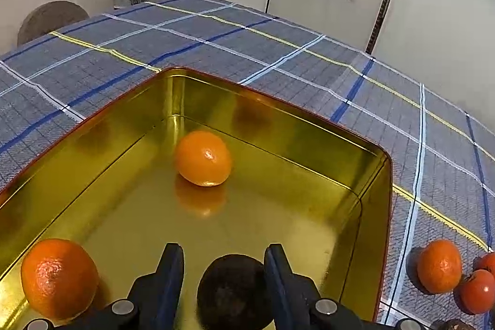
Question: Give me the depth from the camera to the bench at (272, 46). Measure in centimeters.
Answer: 39.7 centimeters

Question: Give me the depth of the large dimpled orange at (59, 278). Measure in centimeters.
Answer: 11.0 centimeters

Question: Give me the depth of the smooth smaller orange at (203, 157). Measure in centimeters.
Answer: 18.0 centimeters

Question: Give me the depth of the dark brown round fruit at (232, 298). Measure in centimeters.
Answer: 11.6 centimeters

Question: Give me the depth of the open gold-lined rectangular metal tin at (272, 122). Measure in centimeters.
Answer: 20.8 centimeters

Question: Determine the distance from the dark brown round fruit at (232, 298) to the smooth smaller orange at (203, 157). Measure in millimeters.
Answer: 92 millimeters

